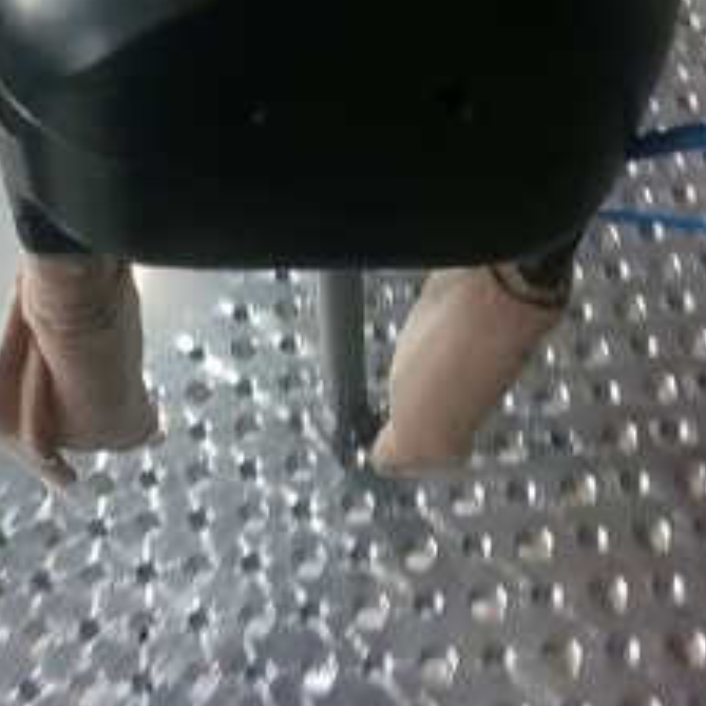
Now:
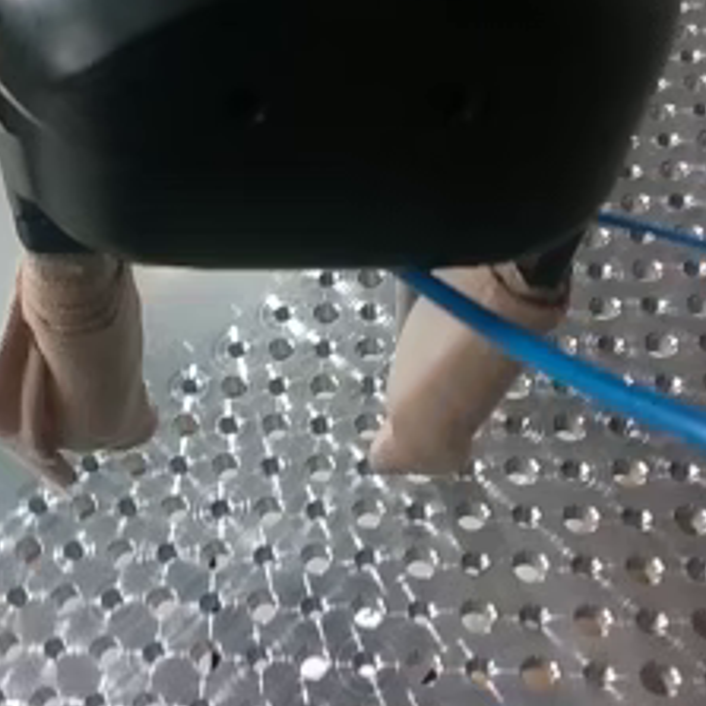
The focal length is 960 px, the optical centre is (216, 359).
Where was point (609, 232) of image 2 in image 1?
hidden
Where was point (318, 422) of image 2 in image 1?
[294, 420]
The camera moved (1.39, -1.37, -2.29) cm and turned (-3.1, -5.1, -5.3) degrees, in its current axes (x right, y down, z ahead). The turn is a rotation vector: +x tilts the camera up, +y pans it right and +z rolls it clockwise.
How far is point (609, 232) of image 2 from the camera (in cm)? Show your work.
In image 1: hidden, so can't triangulate
Estimated depth ≈ 31.4 cm
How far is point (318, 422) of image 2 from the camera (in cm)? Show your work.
In image 1: (294, 420)
Lens distortion: small
With the camera's turn undone = (294, 420) rotated by (3.1, 5.1, 5.3) degrees = (377, 379)
Shift in x = 377 − 318 = 59 px
Pixels from centre = 377 − 216 = 161 px
Depth = (focal length × move right − pixels from centre × move ahead) / shift = (960 × 1.39 − 161 × (-2.29)) / 59 = (1334.4 − (-368.69)) / 59 = 1703.09 / 59 = 28.9 cm
